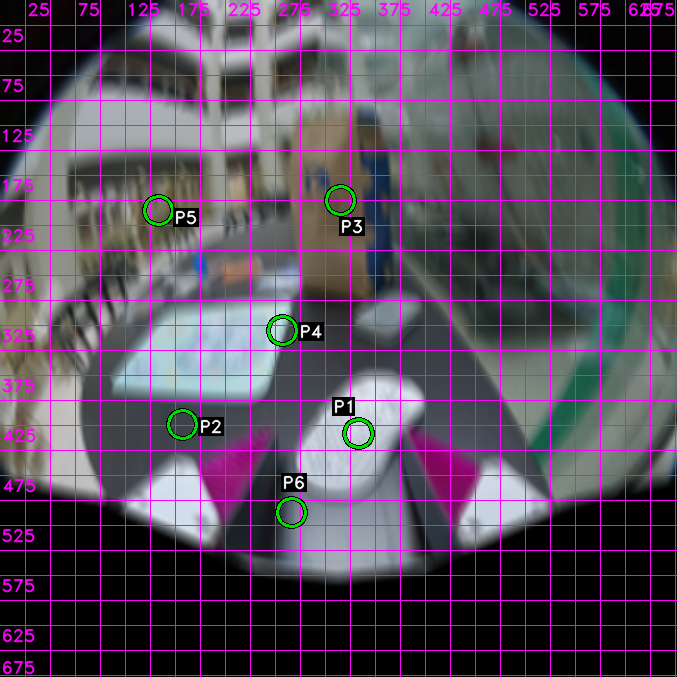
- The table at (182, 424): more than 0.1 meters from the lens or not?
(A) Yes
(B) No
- A
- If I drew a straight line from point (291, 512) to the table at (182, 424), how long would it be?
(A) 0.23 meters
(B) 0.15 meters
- B
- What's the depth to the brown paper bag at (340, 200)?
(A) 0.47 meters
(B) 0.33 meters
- B
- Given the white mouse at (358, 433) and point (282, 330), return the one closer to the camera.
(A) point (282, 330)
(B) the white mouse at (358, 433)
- B
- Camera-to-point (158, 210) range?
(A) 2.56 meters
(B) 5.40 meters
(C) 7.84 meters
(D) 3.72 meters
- B
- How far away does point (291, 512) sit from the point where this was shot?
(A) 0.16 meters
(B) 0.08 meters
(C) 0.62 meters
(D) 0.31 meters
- A
